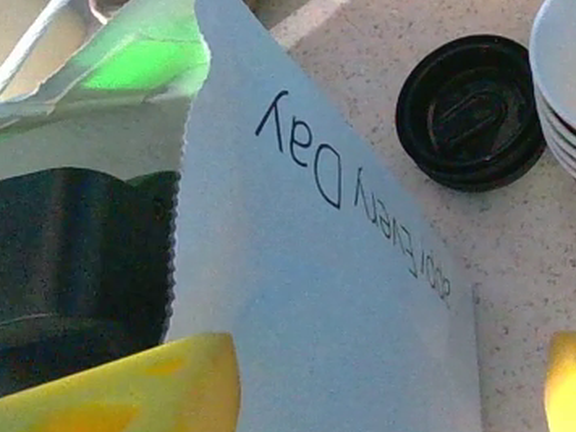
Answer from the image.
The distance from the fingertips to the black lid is 29.4 cm.
